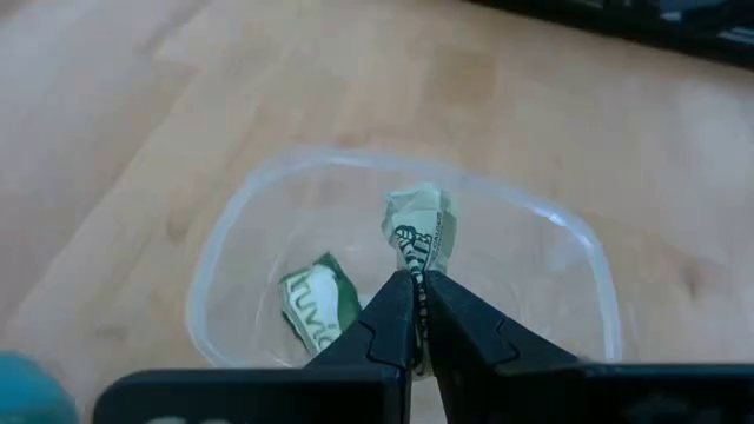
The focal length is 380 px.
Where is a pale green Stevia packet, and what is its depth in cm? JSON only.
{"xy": [318, 292], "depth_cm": 15.9}
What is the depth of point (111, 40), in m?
0.253
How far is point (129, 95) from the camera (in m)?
0.228
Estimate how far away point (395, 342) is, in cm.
6.5
